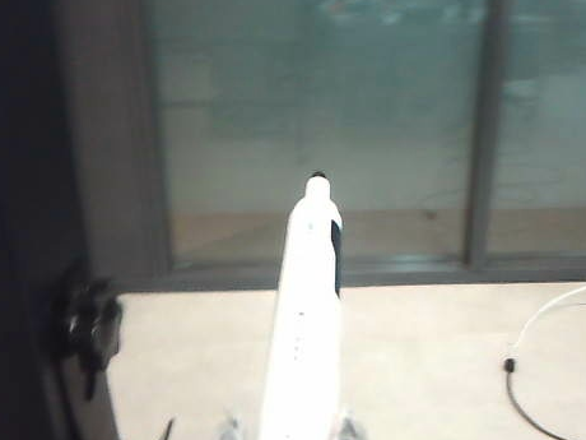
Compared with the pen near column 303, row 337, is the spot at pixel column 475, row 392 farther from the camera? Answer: Yes
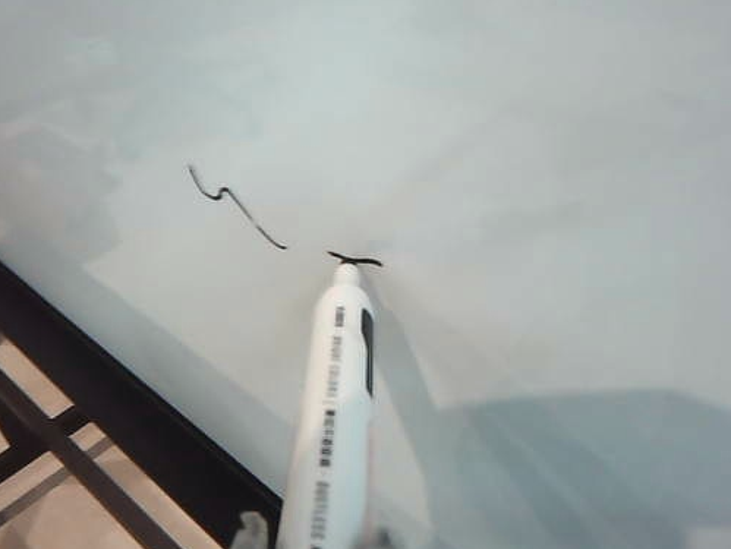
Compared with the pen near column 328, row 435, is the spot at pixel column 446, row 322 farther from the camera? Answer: Yes
